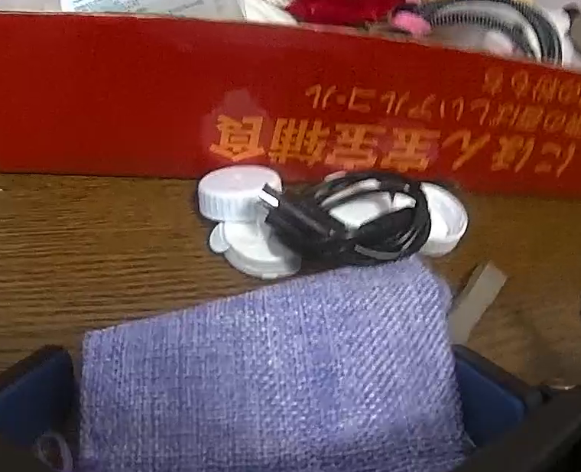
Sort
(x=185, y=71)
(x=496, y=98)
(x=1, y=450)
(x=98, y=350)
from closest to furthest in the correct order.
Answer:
(x=1, y=450)
(x=98, y=350)
(x=185, y=71)
(x=496, y=98)

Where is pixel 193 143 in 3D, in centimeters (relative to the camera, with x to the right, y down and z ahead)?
(-3.5, -3.3, 20.2)

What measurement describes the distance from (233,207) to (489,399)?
110mm

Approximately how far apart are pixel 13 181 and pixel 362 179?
0.439 feet

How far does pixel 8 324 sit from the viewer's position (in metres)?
0.161

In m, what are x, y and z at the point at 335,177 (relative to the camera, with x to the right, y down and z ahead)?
(0.017, -0.022, 0.211)

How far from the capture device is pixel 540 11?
243mm

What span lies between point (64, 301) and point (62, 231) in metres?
0.031

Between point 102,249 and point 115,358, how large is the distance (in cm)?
6.0

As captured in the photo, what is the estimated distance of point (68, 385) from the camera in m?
0.135

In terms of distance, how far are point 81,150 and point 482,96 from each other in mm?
149

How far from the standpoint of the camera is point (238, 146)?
0.205 meters

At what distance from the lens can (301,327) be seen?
14.3 centimetres

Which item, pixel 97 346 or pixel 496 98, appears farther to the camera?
pixel 496 98

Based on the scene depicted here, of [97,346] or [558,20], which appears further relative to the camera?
[558,20]

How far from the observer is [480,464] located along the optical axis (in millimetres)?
73

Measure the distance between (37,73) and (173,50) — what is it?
0.153ft

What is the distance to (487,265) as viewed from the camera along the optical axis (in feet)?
0.662

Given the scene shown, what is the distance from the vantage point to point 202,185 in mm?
197

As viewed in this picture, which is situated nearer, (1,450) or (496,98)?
(1,450)

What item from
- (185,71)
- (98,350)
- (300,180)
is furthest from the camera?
(300,180)

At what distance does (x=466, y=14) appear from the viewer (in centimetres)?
26.3

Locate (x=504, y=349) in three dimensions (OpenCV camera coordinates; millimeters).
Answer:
(75, 40, 188)
